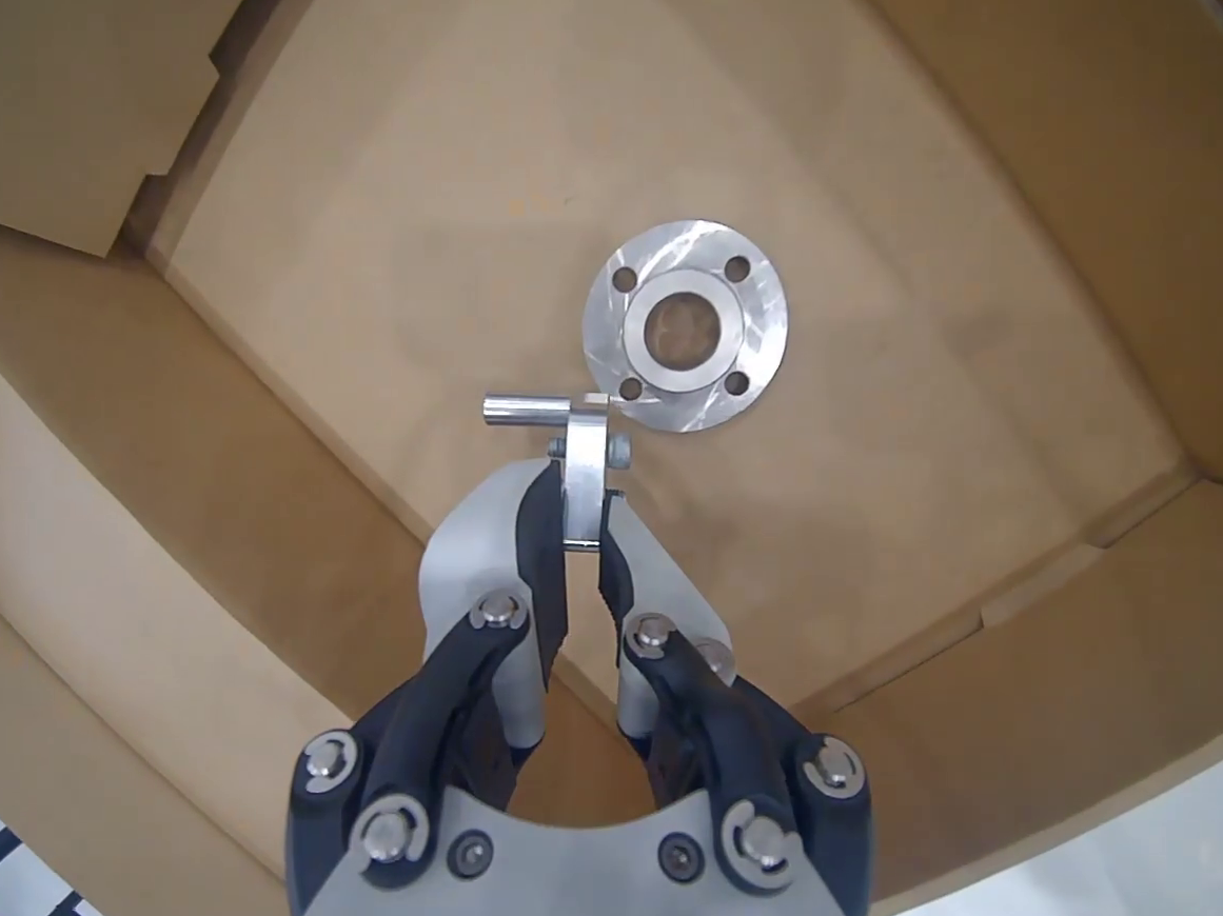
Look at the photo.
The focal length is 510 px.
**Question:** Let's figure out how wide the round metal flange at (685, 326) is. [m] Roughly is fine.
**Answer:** 0.06 m.

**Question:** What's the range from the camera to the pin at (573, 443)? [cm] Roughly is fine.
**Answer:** 13 cm.

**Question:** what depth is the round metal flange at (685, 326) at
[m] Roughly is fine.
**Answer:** 0.15 m.

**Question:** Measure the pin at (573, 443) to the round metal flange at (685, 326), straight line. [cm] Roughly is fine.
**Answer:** 5 cm.

